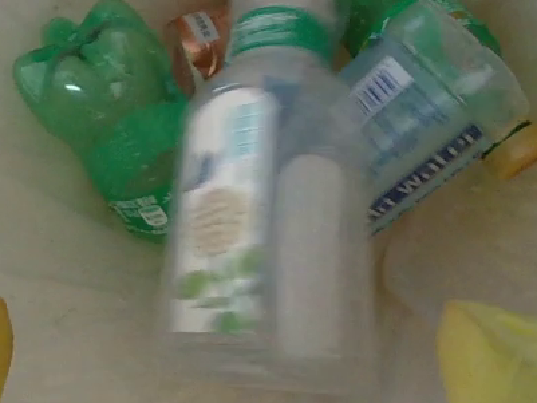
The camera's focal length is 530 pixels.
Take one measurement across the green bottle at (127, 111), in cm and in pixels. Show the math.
Actual size ≈ 5.5 cm
Edges: (77, 153), (172, 75)
Size in pixels = √((172 − 77)² + (153 − 75)²) = 123 px
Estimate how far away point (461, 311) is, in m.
0.087
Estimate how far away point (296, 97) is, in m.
0.167
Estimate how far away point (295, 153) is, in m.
0.158
